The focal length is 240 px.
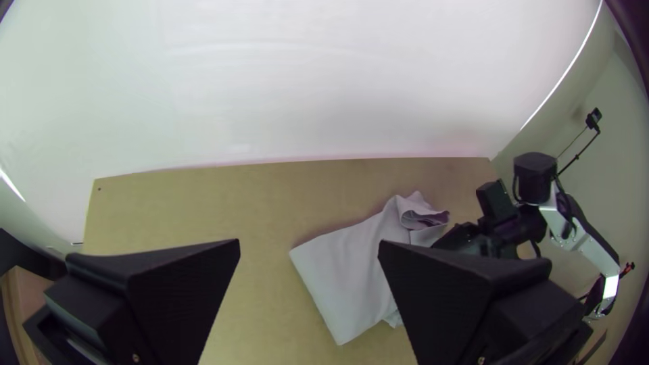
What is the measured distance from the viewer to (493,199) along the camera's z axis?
0.246 meters

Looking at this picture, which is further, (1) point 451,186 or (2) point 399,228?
(1) point 451,186

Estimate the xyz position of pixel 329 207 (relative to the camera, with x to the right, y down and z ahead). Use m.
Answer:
(0.038, 0.043, 0.444)

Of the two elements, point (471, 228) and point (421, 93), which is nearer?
point (471, 228)

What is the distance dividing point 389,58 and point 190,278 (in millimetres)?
406

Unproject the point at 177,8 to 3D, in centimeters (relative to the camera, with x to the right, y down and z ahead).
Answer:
(-15.9, -21.3, 18.4)

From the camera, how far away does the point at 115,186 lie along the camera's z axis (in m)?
0.353

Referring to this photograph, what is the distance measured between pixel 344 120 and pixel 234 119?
209 millimetres

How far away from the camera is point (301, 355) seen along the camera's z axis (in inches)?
11.42

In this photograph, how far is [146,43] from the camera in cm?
20.4

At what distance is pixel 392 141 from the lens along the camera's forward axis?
54.3 centimetres

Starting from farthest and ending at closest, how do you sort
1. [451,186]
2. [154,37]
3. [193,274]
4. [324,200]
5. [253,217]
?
[451,186], [324,200], [253,217], [154,37], [193,274]

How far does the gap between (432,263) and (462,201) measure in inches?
24.31

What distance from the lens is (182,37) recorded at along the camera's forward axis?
22.1 cm

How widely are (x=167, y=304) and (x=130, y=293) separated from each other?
0.051ft

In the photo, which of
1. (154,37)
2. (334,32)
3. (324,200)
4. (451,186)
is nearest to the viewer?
(154,37)

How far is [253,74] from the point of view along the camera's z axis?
30.9 centimetres

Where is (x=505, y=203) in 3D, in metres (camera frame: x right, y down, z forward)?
(0.267, 0.024, 0.236)

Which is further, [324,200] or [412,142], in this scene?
[412,142]

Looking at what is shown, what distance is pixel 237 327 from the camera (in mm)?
294

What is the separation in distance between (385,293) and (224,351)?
0.266m

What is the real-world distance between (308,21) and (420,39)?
0.200 m

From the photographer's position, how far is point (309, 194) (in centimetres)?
45.1
